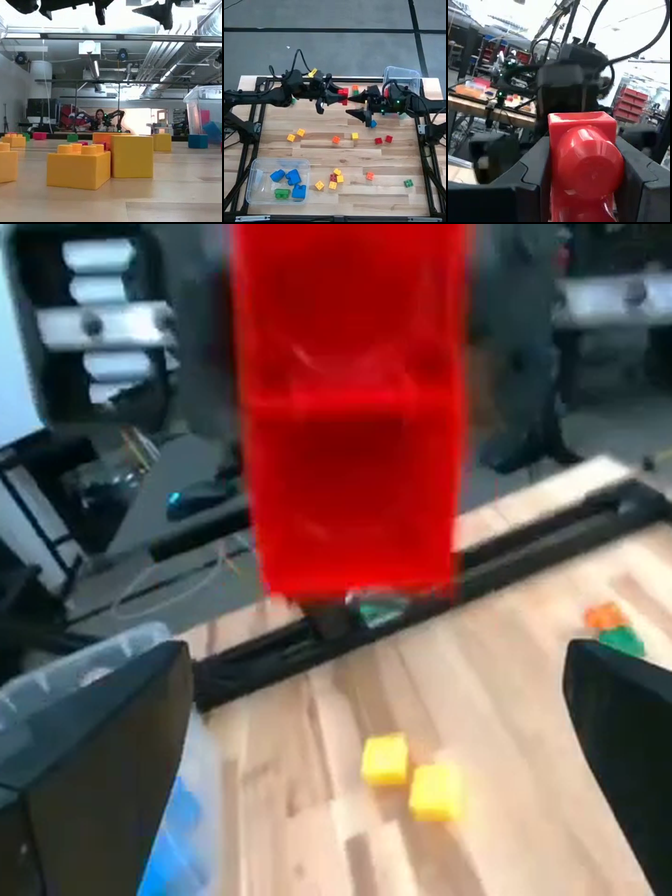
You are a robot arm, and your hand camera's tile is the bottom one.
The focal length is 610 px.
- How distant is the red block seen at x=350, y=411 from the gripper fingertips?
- 4.5 centimetres.
